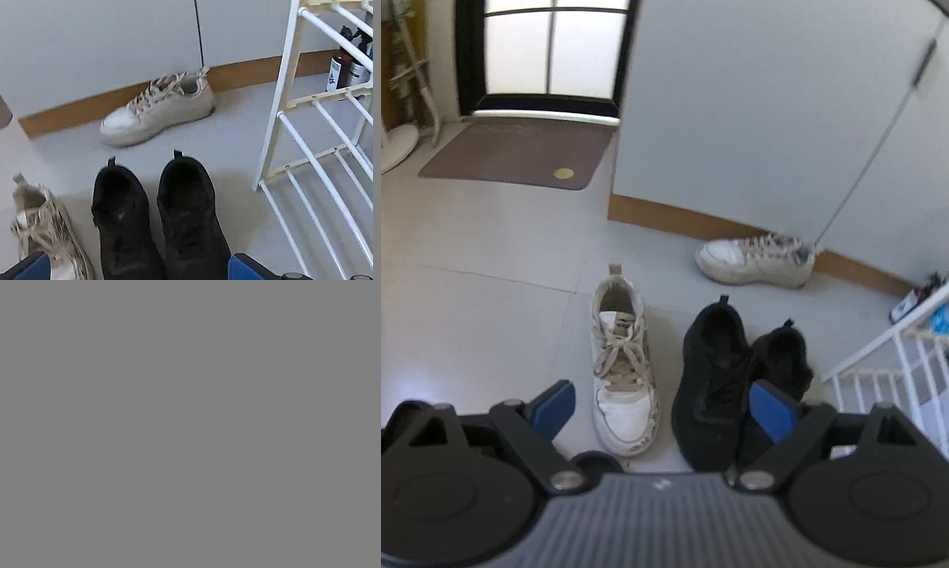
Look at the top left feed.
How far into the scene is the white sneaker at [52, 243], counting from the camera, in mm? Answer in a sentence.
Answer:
From the viewpoint of this photo, the white sneaker at [52, 243] is 523 millimeters away.
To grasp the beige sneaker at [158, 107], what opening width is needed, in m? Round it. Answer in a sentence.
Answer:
In reality, the beige sneaker at [158, 107] is 0.10 meters wide.
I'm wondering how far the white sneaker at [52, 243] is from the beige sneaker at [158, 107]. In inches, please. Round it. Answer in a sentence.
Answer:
The real-world distance between the beige sneaker at [158, 107] and the white sneaker at [52, 243] is approximately 14 inches.
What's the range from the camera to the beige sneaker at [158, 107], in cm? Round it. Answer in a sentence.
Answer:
The z-distance from the camera to the beige sneaker at [158, 107] is 68 centimeters.
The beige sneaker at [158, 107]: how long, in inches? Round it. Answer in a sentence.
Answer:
The maximum extent of the beige sneaker at [158, 107] is roughly 11 inches.
